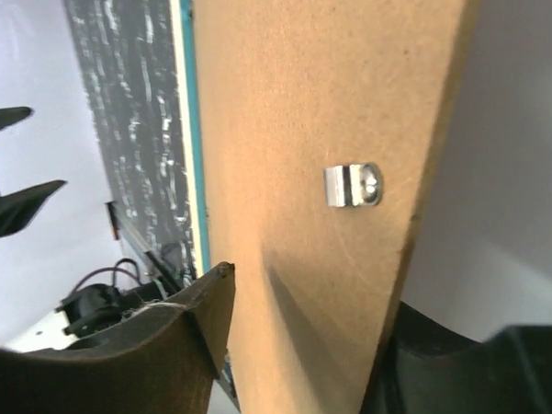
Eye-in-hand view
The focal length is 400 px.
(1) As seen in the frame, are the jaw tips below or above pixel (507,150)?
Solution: below
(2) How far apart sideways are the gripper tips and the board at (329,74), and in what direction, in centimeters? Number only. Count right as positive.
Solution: 1.3
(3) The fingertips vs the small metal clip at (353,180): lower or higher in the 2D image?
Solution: lower
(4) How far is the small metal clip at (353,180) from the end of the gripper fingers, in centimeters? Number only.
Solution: 7.4
